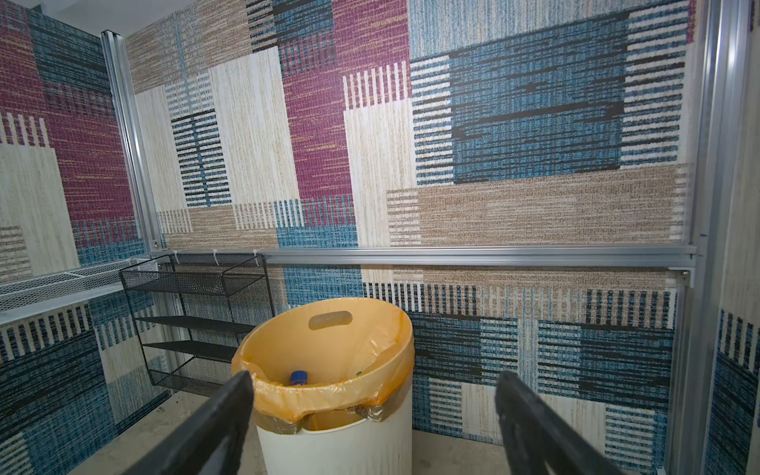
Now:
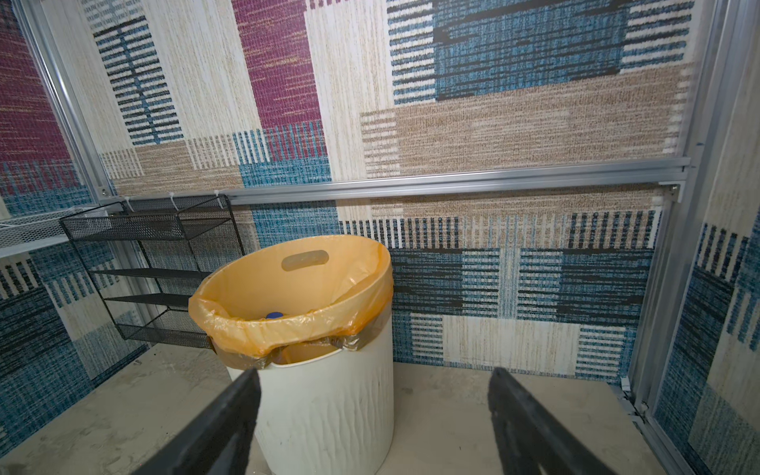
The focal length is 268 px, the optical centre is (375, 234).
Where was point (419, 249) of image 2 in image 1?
[438, 314]
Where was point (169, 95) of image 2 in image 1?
[224, 168]
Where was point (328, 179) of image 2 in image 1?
[355, 245]
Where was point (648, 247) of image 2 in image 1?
[668, 328]
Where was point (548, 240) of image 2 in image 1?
[565, 314]
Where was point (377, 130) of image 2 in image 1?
[400, 205]
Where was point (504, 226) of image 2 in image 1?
[521, 297]
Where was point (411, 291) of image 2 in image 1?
[429, 355]
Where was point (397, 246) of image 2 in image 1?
[416, 309]
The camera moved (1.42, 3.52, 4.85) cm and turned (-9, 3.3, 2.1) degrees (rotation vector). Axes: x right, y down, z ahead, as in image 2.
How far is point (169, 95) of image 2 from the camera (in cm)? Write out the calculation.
Same point in image 1: (224, 168)
Lens distortion: small, but non-square pixels can throw off triangulation
Depth by eye: about 56.2 cm
